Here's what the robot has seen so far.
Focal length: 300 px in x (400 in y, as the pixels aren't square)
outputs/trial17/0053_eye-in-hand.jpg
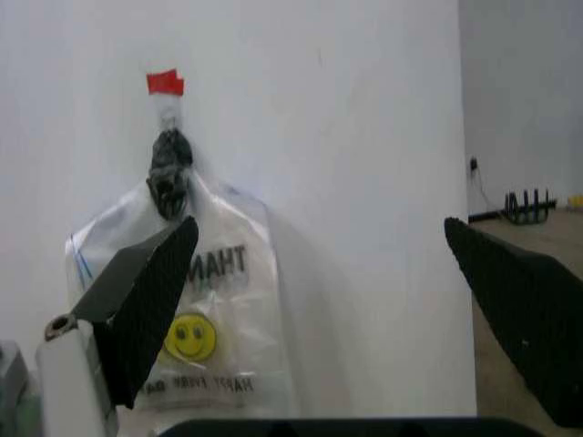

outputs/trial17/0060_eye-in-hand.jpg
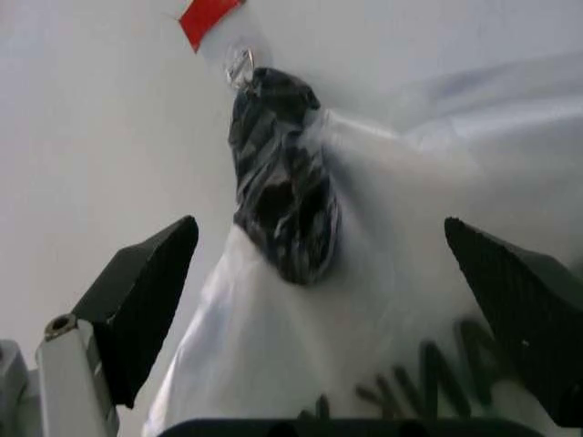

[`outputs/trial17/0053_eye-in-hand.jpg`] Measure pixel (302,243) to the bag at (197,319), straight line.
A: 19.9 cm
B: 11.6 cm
A
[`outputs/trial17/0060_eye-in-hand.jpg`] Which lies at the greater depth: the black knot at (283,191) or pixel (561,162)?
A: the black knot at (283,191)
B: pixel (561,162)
A
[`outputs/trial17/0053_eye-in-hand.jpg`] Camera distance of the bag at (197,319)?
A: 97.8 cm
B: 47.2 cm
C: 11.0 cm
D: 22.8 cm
B
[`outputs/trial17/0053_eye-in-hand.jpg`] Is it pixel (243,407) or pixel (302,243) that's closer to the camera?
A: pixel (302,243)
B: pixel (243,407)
B
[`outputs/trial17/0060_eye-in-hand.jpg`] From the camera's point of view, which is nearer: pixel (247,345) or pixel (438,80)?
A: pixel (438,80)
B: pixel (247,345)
A
